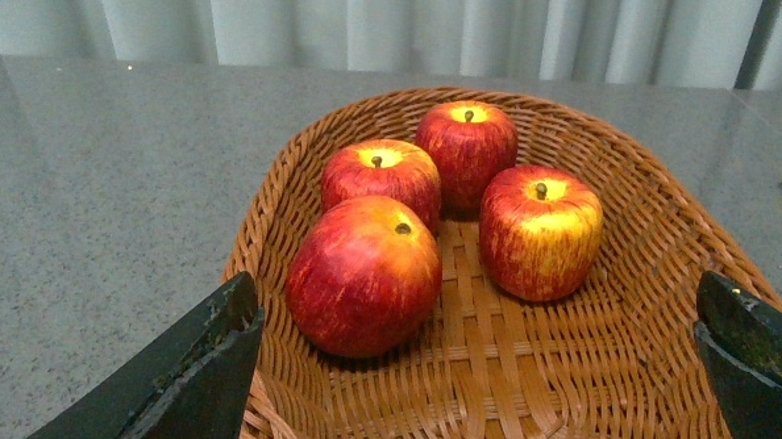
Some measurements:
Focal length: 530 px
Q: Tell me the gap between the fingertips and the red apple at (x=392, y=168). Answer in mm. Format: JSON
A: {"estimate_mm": 196}
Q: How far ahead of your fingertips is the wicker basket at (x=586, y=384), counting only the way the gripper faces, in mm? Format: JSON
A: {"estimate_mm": 88}
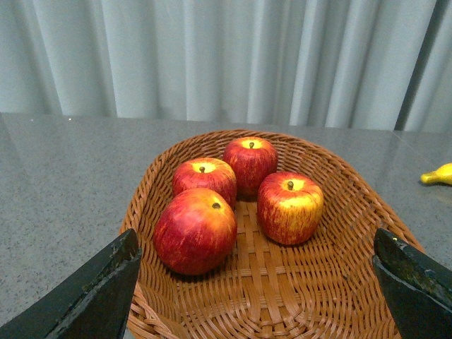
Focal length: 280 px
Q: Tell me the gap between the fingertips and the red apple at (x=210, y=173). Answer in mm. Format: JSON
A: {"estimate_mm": 196}
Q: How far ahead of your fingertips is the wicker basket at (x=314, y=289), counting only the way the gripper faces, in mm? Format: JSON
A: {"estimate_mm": 88}
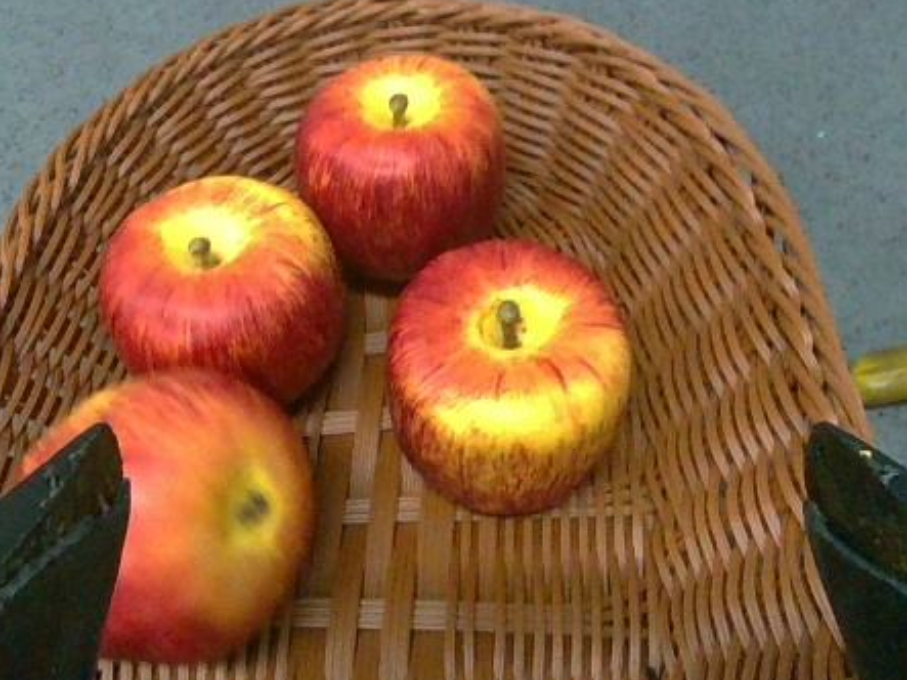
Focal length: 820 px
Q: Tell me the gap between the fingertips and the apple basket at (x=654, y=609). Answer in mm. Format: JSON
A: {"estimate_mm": 156}
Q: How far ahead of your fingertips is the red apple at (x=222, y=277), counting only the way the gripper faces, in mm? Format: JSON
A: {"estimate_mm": 118}
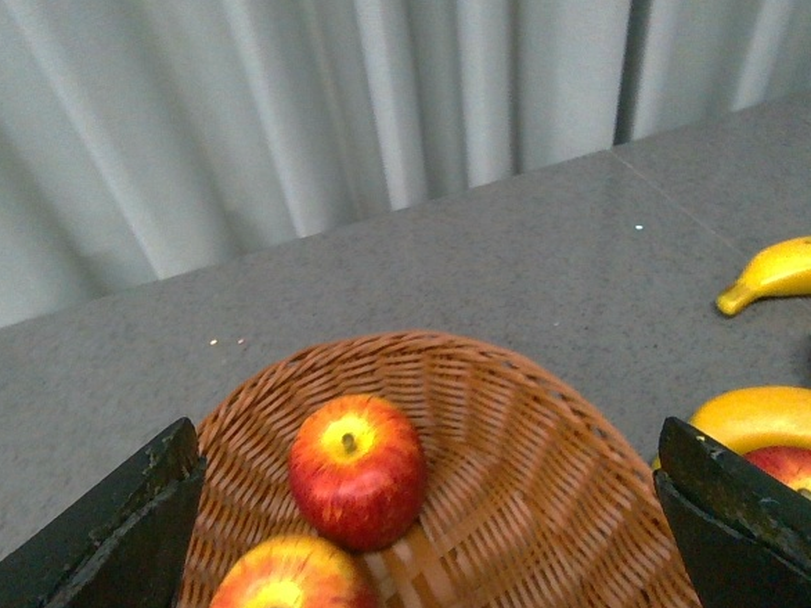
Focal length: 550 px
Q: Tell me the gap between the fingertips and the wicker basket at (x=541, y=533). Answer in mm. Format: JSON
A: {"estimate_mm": 223}
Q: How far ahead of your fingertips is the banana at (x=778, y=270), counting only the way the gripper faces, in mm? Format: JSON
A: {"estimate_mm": 257}
